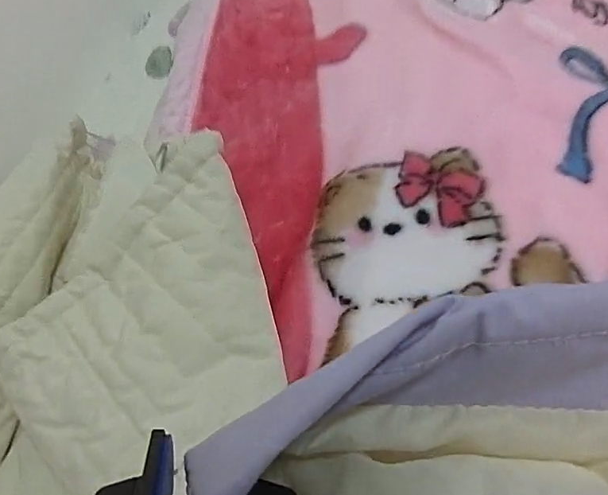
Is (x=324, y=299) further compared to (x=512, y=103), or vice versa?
(x=512, y=103)

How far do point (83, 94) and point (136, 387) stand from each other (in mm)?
569

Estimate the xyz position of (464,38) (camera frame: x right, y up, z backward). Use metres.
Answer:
(0.168, 0.211, -0.444)

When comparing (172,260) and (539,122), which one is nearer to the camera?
(172,260)

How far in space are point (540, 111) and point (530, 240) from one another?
13.7cm

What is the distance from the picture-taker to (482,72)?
1.328 feet

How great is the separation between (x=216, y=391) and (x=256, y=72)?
1.173 ft

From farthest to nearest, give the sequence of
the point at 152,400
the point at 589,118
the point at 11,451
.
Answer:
the point at 589,118 > the point at 11,451 > the point at 152,400

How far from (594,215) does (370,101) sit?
0.21 m

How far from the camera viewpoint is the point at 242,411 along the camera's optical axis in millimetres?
229

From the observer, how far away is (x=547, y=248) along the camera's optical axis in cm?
28.7

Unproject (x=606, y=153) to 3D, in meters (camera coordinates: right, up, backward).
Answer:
(0.234, 0.081, -0.320)

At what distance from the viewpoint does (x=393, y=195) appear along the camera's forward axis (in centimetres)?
33.5

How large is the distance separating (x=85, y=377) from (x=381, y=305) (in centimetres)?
17.6

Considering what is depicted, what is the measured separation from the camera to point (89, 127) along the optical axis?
62.0cm

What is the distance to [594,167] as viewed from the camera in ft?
1.03

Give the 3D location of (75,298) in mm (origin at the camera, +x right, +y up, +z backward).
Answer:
(-140, -29, -277)

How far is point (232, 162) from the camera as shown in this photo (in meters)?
0.41

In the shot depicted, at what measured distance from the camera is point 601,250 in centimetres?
27.8

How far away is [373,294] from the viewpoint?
0.972 feet

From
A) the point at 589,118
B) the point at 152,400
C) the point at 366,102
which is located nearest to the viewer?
the point at 152,400

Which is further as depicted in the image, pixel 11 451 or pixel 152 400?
pixel 11 451

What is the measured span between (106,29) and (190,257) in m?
0.65
